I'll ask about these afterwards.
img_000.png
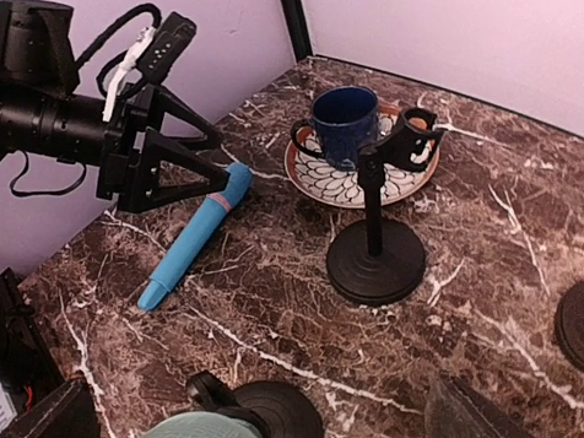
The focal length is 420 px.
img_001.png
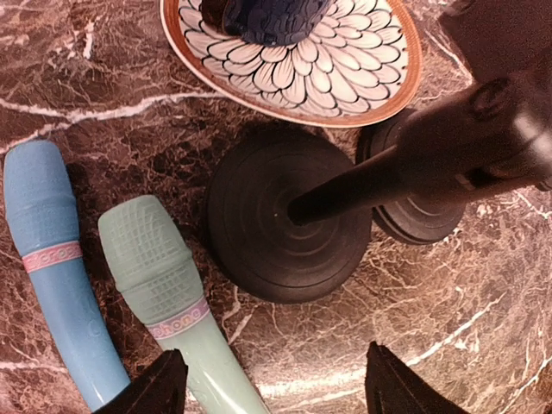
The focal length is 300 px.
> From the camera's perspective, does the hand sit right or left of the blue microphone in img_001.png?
right
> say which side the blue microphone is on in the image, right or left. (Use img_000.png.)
left
